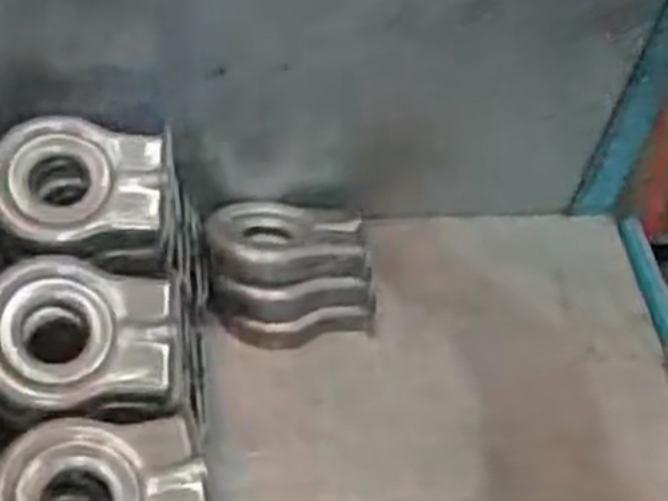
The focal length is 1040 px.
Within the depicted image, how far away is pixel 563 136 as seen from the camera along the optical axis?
2.683 ft

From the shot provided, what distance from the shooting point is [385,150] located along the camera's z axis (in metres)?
0.818

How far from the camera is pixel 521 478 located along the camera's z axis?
0.752m

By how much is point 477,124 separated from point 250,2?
0.218 m

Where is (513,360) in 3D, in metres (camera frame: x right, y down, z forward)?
(0.138, 0.085, 0.811)

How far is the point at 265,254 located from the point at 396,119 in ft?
0.471

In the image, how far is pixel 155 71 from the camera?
720 mm

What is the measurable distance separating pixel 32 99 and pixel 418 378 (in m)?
0.350

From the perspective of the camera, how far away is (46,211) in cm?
66.8

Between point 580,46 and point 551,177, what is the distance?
0.479ft

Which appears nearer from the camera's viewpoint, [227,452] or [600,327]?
[227,452]

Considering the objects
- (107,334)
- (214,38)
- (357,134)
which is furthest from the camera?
(357,134)

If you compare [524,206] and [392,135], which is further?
[524,206]

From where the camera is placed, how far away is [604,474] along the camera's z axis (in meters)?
0.757

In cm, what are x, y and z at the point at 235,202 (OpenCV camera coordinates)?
(-8.1, -3.9, 84.5)

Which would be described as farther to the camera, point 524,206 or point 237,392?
point 524,206

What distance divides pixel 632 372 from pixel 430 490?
19.0 cm

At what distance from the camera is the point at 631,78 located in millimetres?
768

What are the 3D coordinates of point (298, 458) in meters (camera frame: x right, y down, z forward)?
(-0.025, 0.149, 0.741)

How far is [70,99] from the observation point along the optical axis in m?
0.720

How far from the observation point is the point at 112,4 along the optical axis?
674 millimetres

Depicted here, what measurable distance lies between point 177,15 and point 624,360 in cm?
42.8

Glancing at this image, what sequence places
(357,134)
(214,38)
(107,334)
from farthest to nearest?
(357,134) → (214,38) → (107,334)
